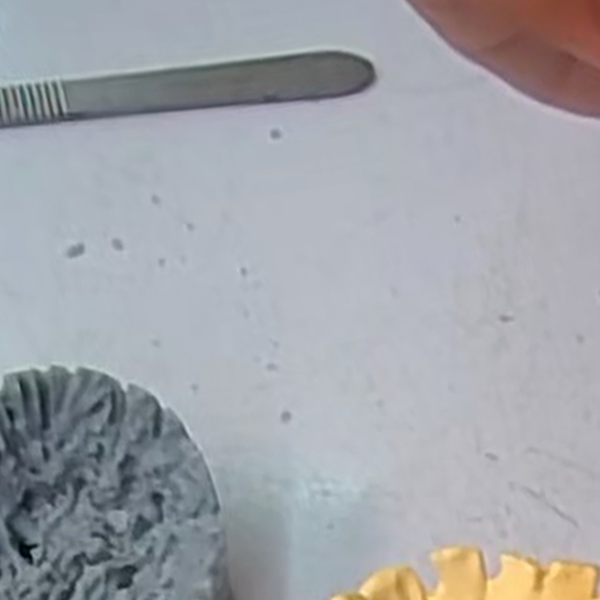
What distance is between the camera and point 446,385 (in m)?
0.230

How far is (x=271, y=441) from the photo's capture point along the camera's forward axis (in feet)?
0.714

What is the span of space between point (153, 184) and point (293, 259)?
0.112ft

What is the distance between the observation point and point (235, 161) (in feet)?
0.860

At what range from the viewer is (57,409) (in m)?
0.190

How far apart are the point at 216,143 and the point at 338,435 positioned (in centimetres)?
7.6

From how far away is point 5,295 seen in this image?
234 mm

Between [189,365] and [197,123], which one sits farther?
[197,123]

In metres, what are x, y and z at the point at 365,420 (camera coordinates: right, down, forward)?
(0.012, 0.022, 0.223)

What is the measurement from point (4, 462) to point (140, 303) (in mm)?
55

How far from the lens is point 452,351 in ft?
0.773

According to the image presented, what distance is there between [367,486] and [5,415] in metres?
0.065

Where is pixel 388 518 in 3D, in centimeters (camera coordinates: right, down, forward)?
(1.5, 3.8, 21.0)

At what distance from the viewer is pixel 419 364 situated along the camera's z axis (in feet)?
0.763

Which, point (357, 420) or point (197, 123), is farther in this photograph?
point (197, 123)

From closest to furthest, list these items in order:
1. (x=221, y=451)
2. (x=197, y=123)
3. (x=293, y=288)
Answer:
(x=221, y=451)
(x=293, y=288)
(x=197, y=123)

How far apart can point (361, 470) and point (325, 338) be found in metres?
0.030

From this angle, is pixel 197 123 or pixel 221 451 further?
pixel 197 123

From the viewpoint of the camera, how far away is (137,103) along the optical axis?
0.881 ft

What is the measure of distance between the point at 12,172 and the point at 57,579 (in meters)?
0.100

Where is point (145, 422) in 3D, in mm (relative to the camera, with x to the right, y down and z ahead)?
(-24, 19, 186)

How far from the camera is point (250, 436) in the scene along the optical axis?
0.218m

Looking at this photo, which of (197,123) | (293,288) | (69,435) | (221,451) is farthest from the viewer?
(197,123)
